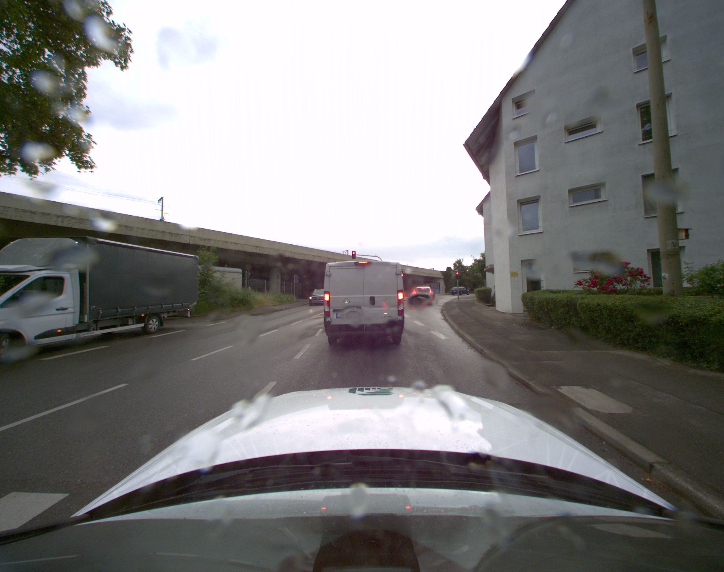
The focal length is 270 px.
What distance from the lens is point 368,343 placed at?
6.67 m

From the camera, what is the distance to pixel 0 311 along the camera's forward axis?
6216 mm

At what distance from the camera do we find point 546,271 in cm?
1156

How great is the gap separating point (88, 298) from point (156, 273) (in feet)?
8.69

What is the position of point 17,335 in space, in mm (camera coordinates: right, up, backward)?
(-8524, -1214, -6599)

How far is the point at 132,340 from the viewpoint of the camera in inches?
353

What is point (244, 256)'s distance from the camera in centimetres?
3328

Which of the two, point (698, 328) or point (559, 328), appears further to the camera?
point (559, 328)

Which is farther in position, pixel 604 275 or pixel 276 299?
pixel 276 299

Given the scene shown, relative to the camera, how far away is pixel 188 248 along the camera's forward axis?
28.6 metres

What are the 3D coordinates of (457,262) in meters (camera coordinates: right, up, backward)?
(26.47, 6.16, -79.15)

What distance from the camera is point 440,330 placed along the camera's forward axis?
31.3ft

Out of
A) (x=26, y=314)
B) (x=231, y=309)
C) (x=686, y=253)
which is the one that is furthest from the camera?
(x=231, y=309)

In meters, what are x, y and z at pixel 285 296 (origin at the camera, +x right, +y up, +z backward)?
(-8.84, -1.34, -29.51)

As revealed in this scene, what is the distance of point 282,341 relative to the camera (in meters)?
8.16

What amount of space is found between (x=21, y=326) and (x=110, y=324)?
275 cm

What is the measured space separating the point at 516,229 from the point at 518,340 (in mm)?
7288

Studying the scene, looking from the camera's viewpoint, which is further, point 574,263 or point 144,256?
point 574,263

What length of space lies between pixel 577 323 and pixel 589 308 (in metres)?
0.92

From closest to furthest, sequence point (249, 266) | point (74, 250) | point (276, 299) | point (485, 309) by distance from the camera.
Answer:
point (74, 250), point (485, 309), point (276, 299), point (249, 266)

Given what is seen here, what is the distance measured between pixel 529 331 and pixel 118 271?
1306cm

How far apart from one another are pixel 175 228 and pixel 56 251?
68.5ft

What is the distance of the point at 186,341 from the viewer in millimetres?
8497
